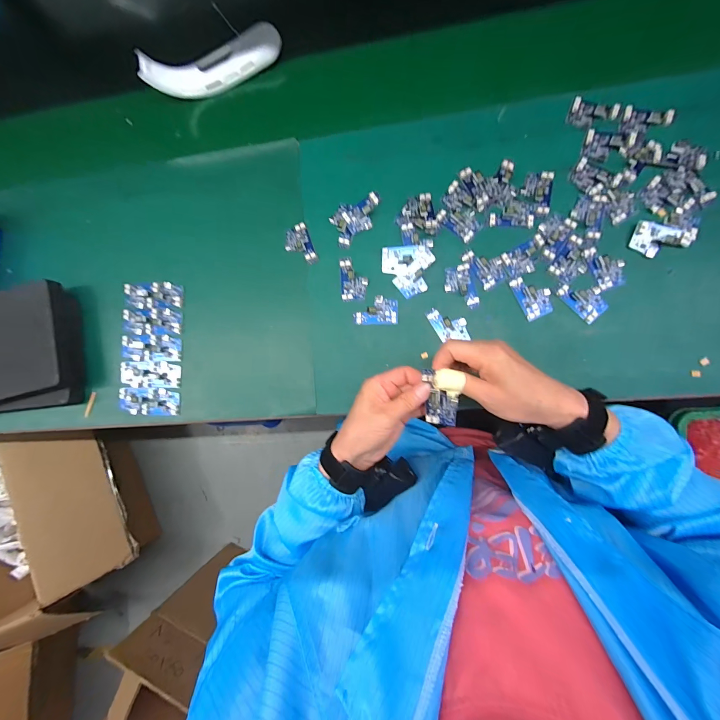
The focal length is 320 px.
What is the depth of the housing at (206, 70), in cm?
46.2
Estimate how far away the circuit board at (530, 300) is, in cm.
39.5
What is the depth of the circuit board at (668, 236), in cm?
37.6
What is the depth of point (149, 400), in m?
0.45
